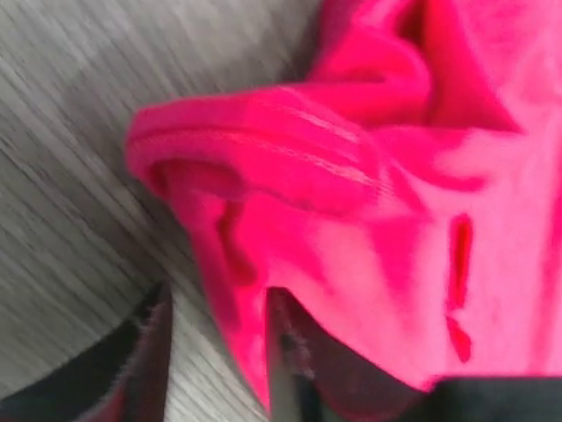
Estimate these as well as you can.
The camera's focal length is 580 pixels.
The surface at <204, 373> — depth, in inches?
Somewhere near 6.5 in.

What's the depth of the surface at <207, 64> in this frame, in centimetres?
The surface at <207, 64> sits about 14.8 cm away.

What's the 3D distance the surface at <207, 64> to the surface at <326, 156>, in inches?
Looks like 2.0 in.

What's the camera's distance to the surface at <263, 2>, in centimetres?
Close to 15.8 cm.

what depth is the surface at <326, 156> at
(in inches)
4.5 in.

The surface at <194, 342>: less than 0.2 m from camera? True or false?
True

